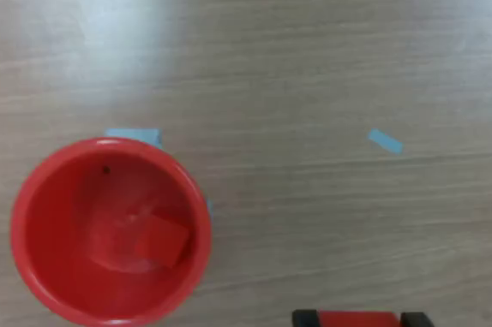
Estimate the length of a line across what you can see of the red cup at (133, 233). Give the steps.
Physical size ≈ 9.4 cm
Edges: (10, 233), (210, 233)
Apparent size = 210 - 10 = 200 px
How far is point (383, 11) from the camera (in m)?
0.33
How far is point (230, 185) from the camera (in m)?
0.33
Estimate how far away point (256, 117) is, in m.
0.33
